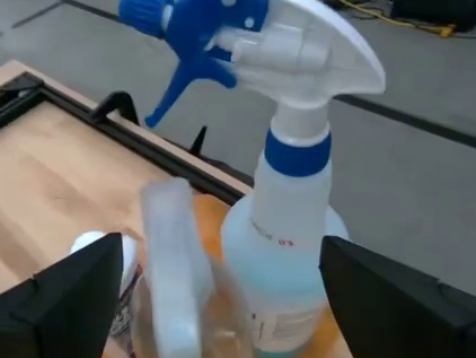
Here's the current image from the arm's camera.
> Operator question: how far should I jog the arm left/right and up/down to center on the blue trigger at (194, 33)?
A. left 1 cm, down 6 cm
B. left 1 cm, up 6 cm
B. left 1 cm, up 6 cm
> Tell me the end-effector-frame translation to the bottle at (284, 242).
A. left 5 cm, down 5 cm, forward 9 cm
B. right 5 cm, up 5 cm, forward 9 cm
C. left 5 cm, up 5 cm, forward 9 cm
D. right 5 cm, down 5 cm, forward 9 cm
D. right 5 cm, down 5 cm, forward 9 cm
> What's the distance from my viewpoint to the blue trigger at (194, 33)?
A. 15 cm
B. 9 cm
A. 15 cm
